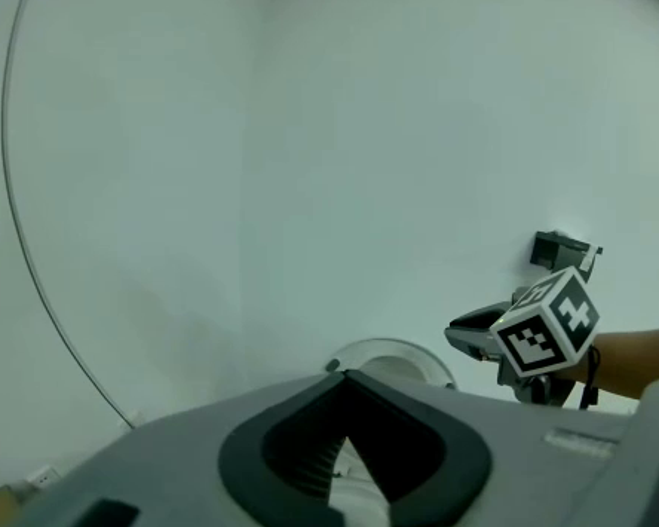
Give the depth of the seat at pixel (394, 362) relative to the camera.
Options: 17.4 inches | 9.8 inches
17.4 inches

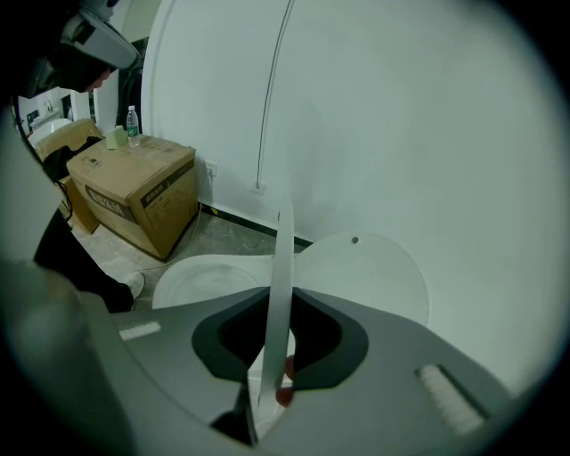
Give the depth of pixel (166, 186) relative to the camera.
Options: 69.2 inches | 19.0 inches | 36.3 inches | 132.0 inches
19.0 inches

